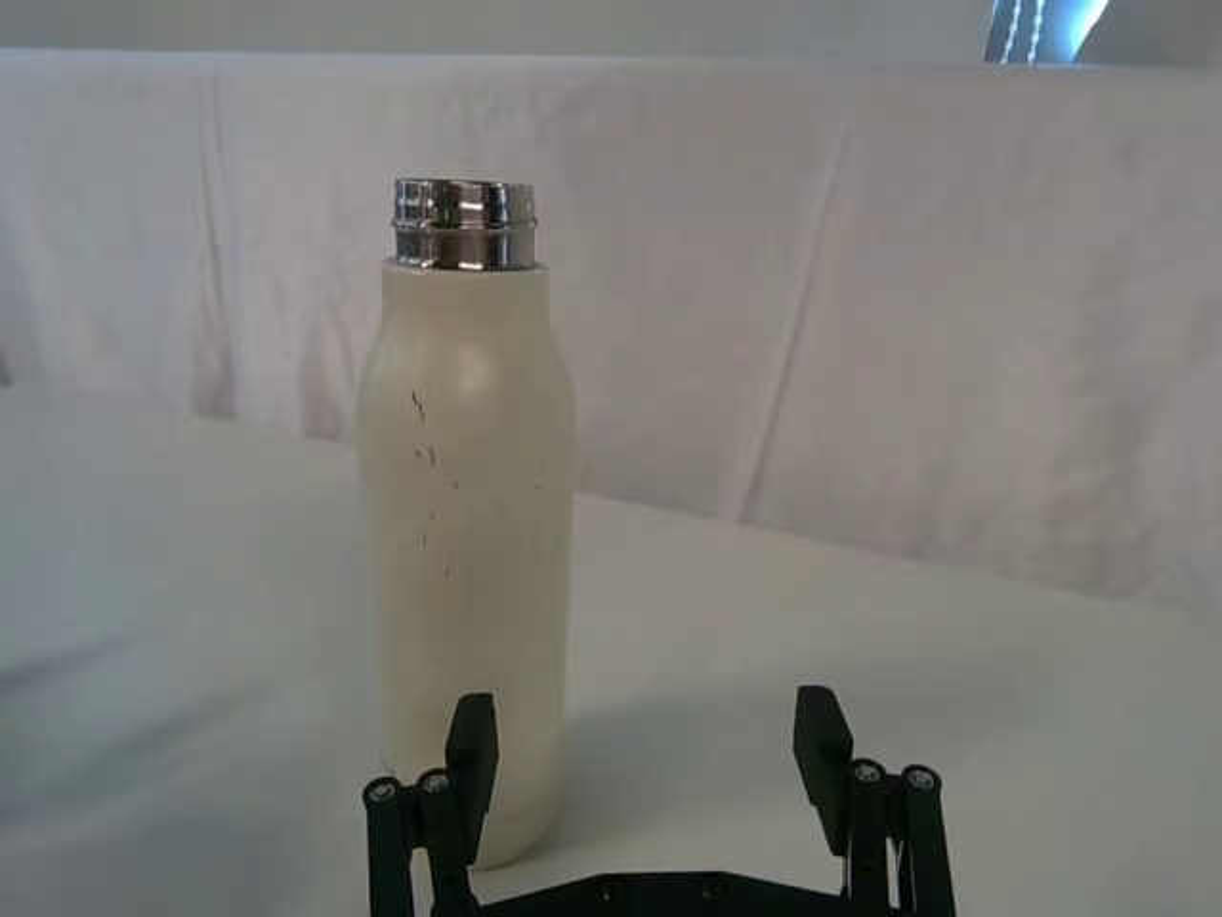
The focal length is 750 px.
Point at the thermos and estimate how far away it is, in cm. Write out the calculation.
Pixel: (466, 554)
Edges: (369, 523), (569, 523)
Span in pixels = 569 − 369 = 200 px
Real span ≈ 5.9 cm
Depth = focal length × real span ÷ span in pixels = 750 × 5.9 ÷ 200 = 22.1 cm
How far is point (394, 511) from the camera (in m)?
0.20
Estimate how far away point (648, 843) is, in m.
0.28
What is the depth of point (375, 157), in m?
0.60
